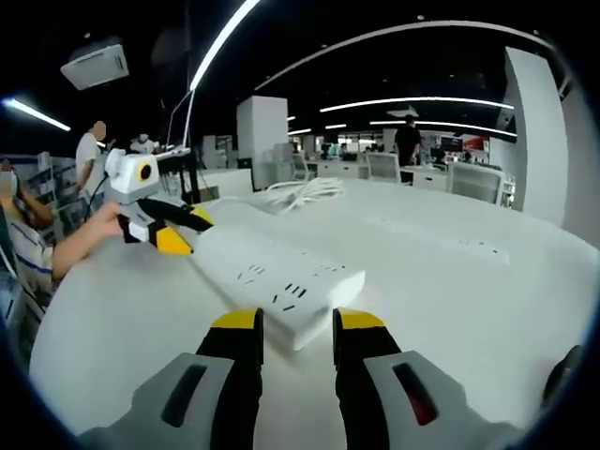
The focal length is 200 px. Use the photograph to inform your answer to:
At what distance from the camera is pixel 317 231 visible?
1.076 feet

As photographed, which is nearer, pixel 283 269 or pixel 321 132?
pixel 283 269

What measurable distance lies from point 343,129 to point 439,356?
18.025 feet

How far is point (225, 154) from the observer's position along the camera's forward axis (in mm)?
4927

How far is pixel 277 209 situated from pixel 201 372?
0.406 metres

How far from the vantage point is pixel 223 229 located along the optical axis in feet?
0.828

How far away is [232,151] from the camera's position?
16.123ft

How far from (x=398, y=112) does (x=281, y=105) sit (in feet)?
9.775

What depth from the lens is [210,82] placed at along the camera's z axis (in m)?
3.096

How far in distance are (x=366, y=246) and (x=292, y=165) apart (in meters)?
3.601

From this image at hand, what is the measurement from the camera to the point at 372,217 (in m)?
0.386

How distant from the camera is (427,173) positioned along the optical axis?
5.844 ft

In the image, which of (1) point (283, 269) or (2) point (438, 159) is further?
(2) point (438, 159)

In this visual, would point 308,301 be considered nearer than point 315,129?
Yes

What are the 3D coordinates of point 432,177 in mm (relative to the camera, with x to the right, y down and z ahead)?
(1439, -498, 1728)

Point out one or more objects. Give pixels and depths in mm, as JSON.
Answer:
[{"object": "strip", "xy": [277, 277], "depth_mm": 156}]

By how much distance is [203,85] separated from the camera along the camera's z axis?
3.184 m

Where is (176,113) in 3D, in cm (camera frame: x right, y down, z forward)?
(-54.5, -49.6, 66.7)
